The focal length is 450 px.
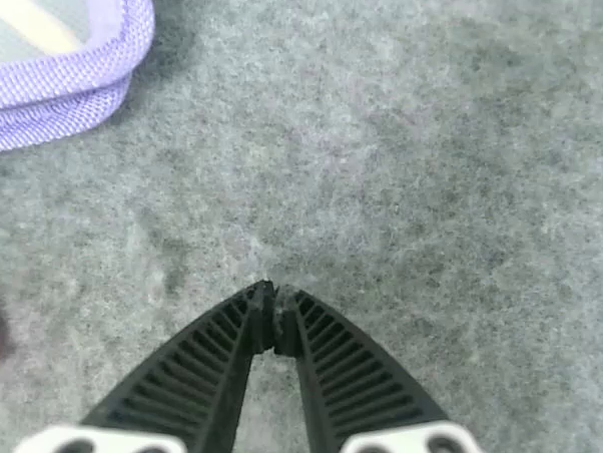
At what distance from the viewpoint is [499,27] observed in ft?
0.499

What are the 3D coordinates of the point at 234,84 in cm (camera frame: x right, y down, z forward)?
(-2.2, -4.6, 14.7)

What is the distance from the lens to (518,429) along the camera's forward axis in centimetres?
13.4

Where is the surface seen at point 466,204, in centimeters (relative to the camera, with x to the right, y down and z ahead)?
(5.3, -0.7, 14.3)

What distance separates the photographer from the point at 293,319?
0.389 ft

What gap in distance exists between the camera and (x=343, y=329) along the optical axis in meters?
0.112

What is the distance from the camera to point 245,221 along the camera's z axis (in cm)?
14.1

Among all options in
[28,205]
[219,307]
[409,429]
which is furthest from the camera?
[28,205]

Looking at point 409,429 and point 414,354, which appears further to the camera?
point 414,354

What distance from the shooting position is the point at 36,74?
113 mm

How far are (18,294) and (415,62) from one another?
143 millimetres

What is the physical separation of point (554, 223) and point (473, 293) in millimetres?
35

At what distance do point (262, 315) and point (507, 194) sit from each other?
87 millimetres

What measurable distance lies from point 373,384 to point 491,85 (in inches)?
4.28

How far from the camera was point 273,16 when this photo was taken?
15.1 centimetres

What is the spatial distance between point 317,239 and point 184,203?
0.043 metres

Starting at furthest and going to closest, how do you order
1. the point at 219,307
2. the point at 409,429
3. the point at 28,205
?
the point at 28,205
the point at 219,307
the point at 409,429

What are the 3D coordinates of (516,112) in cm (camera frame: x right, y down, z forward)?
(7.1, -3.8, 14.8)

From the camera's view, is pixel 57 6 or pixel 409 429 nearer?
pixel 409 429

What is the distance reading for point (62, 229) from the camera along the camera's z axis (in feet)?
0.457

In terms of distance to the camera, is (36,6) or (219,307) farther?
(36,6)

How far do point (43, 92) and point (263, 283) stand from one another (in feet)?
0.249

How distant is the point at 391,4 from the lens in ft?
0.500
